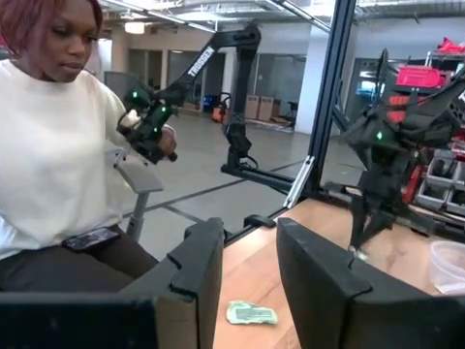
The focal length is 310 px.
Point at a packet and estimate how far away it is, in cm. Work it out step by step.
Position in the image: (252, 313)
Endpoints: (227, 312), (275, 312)
Size in the image = 275 - 227 = 48 px
Real size: about 5.8 cm
Depth = focal length * real size / size in the image = 310 * 5.8 / 48 = 37.5 cm
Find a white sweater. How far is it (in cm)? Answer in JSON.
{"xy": [32, 165], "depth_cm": 58.7}
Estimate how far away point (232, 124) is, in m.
0.87
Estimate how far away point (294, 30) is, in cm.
480.5
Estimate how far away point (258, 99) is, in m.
5.02
